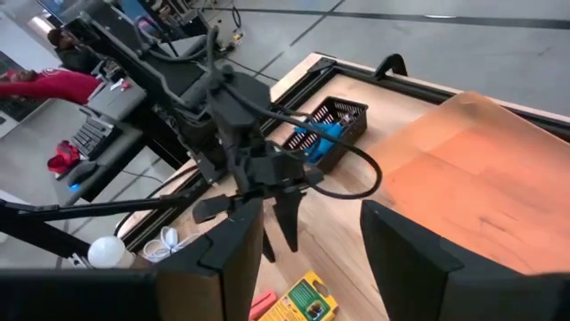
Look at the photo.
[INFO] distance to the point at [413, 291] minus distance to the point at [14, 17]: -389.9 cm
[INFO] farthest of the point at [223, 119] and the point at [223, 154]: the point at [223, 154]
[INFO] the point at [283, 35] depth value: 329.9 cm
